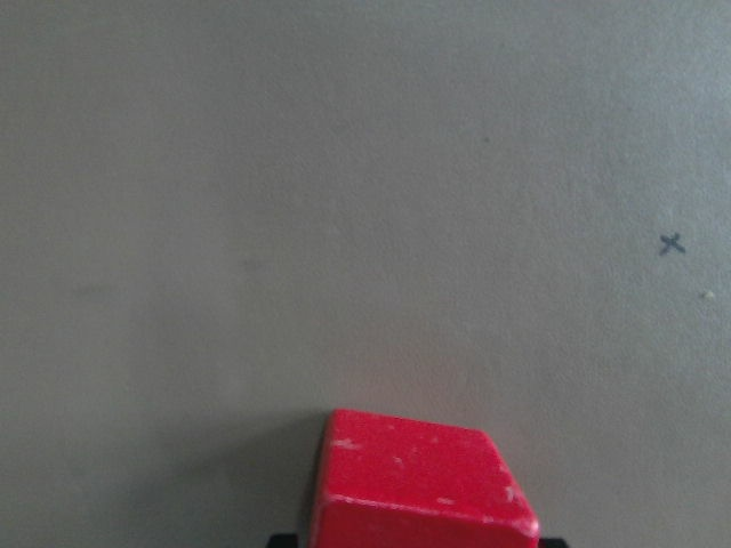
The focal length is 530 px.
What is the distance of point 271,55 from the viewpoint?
152mm

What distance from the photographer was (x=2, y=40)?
0.151 meters

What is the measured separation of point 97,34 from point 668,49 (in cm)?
16.5

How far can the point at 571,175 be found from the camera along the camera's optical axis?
0.157m

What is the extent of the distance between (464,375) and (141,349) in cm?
9.9

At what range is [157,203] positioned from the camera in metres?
0.156

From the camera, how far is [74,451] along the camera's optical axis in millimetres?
164

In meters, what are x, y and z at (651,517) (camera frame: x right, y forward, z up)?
(0.092, 0.169, -0.079)

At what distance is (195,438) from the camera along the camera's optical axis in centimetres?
16.4

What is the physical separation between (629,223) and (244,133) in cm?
11.8

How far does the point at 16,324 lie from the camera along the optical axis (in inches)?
6.29

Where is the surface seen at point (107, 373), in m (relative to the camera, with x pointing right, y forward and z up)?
(-0.079, 0.162, -0.031)

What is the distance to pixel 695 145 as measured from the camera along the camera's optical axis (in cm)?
15.6

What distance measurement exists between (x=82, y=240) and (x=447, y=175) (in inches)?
4.33

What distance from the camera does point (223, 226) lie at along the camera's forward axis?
15.7cm

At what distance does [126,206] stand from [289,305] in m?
0.056

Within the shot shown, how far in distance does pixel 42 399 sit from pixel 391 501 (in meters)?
0.116

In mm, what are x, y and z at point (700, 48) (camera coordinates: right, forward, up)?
(97, 153, 65)
